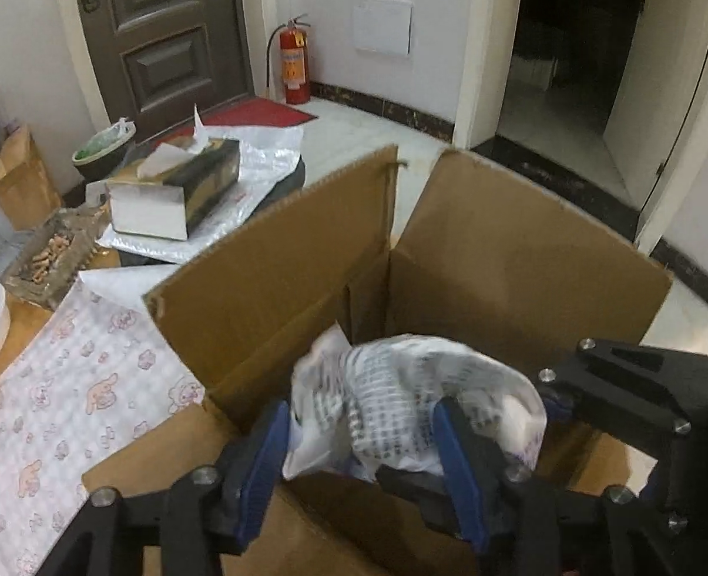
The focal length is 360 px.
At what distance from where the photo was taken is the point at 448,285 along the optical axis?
199 mm

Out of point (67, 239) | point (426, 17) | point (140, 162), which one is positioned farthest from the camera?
point (426, 17)

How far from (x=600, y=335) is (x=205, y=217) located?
365mm

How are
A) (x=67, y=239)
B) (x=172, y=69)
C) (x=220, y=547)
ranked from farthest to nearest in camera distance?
(x=172, y=69) → (x=67, y=239) → (x=220, y=547)

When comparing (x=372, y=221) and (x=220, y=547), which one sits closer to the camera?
(x=220, y=547)

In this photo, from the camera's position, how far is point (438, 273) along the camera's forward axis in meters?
0.20

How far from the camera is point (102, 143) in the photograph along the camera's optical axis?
1.02 m

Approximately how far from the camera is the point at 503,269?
180mm

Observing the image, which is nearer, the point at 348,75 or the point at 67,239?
the point at 67,239

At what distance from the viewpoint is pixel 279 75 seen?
1728mm

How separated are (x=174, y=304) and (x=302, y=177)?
0.38 meters

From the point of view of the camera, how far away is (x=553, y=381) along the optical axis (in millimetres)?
122

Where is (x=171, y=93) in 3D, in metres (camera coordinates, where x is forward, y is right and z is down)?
(1.577, -0.995, -1.074)

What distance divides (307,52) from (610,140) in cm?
176.7

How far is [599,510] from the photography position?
2.29 inches

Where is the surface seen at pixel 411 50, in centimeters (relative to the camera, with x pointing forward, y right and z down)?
(130.1, 24.0, -103.0)

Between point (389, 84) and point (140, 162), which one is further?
point (389, 84)

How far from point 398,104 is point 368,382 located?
169.6cm

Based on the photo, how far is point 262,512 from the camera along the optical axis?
78mm

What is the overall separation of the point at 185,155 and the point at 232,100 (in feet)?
6.48

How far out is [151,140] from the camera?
161.9 centimetres

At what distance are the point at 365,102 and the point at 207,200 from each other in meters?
1.57

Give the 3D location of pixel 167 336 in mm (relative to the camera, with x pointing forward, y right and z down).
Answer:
(114, -66, 16)
